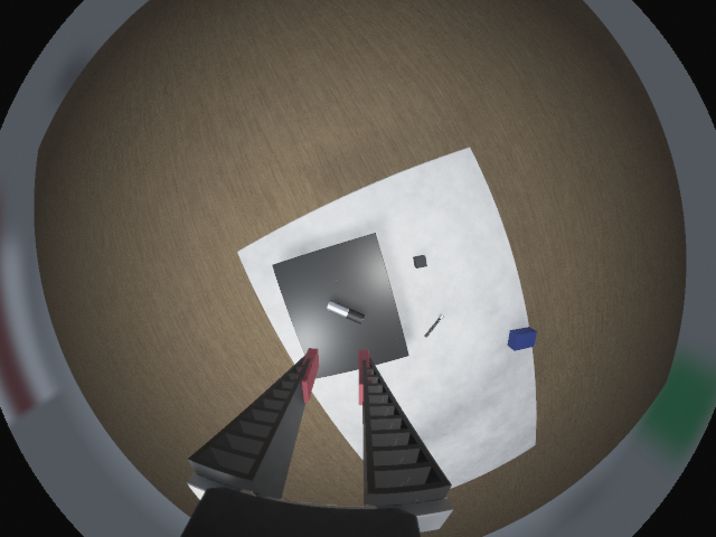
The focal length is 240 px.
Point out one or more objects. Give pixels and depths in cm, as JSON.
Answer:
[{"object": "block", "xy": [521, 338], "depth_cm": 43.5}, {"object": "bolt", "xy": [431, 329], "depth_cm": 45.8}, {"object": "cube", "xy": [420, 261], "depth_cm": 42.9}, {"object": "battery", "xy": [345, 312], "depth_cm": 40.0}, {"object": "box", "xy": [350, 288], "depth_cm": 41.3}]

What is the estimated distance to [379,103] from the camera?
3.193ft

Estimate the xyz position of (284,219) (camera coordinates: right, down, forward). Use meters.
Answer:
(-0.339, -0.225, 1.053)

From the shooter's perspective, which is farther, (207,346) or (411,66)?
(207,346)

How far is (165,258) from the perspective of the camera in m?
1.086

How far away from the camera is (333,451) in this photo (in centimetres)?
123.1

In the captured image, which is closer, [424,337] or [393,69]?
[424,337]

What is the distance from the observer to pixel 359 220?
1.450 feet

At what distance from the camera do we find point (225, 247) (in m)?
1.073

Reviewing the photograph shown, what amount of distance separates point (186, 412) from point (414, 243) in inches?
77.13

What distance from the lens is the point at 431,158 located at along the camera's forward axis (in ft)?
3.303

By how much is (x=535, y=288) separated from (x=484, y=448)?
0.933m

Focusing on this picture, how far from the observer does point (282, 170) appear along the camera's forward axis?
1024 millimetres

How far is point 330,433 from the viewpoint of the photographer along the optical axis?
47.53 inches

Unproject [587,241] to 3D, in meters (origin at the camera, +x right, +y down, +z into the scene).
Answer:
(1.498, -0.179, 1.034)

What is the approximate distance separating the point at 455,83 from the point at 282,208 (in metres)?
1.145

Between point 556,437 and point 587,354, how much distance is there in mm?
925

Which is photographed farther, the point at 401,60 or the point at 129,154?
the point at 129,154
